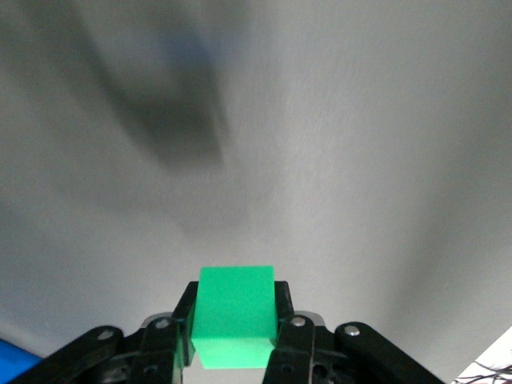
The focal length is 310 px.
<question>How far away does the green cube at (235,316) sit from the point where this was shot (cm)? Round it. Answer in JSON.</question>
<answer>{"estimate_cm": 13}</answer>
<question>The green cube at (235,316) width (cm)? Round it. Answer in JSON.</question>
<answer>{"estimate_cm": 3}</answer>
